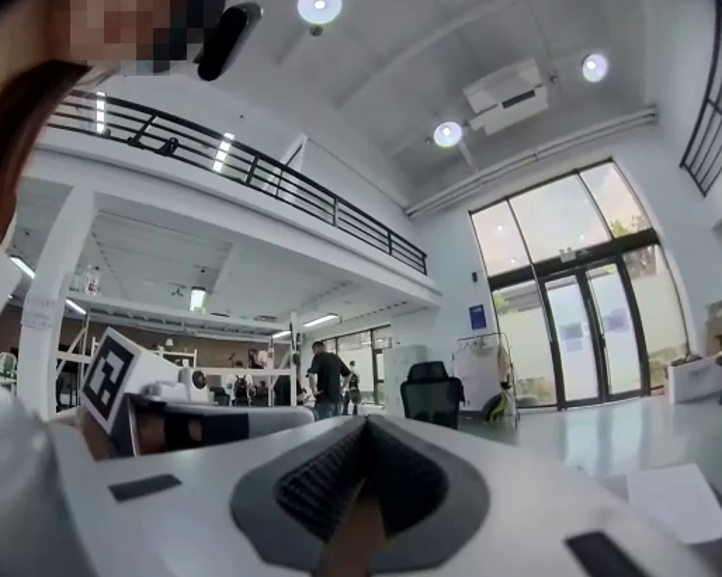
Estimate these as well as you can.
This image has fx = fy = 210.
Seen from the camera, the point at (524, 371) lies at a depth of 2.92 m.
The distance separating the point at (228, 263) and the point at (474, 390) is roughly 4.06 m.
The distance between the camera and the point at (423, 347) comes out to 3.97 m.
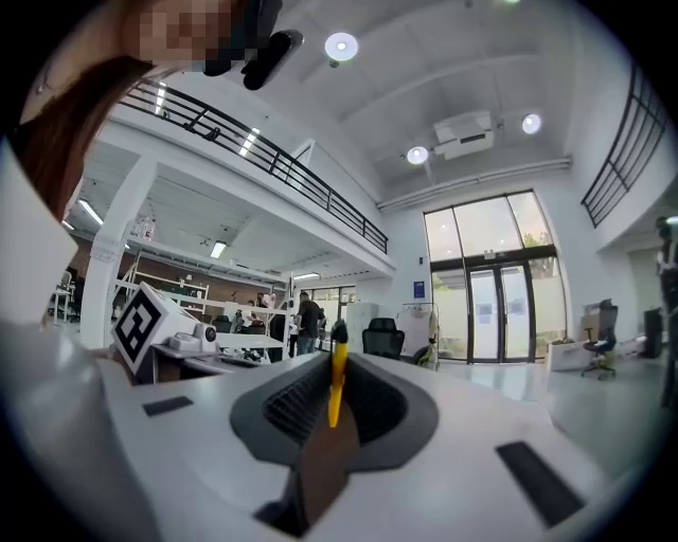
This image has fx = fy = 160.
Seen from the camera, the point at (254, 265) lies at a depth of 4.54 m.
The distance separating the point at (430, 229) and the point at (390, 283) is roughly 1.97 m.
The distance between the camera and the point at (396, 197) comes out to 4.73 m.
